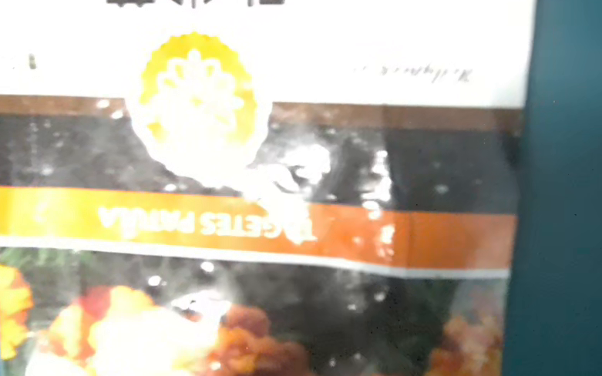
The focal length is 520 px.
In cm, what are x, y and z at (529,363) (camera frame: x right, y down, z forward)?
(4.1, 2.9, 9.1)

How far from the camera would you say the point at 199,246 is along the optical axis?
9.8cm

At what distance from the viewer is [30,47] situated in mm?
96

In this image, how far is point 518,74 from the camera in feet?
0.265

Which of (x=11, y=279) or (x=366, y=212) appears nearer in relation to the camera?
(x=366, y=212)

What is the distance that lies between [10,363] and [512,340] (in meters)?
0.104

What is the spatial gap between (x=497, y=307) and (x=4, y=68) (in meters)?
0.098

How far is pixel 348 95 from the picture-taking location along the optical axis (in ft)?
0.279

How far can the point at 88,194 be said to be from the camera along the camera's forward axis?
0.331ft

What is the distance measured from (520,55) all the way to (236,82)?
46 millimetres

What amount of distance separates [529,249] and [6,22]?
0.100m

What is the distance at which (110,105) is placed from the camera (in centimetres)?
9.5

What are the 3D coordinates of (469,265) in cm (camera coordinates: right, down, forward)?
(2.9, 1.2, 8.9)

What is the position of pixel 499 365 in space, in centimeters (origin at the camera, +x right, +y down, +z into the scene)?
(3.6, 3.0, 9.2)

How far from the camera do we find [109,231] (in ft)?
0.334

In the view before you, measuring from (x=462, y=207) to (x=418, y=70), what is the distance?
0.023 metres

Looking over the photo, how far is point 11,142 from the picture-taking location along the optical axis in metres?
0.103

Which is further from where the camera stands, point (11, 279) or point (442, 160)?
point (11, 279)

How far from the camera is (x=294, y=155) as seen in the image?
0.089 metres

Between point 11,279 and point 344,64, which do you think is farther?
point 11,279
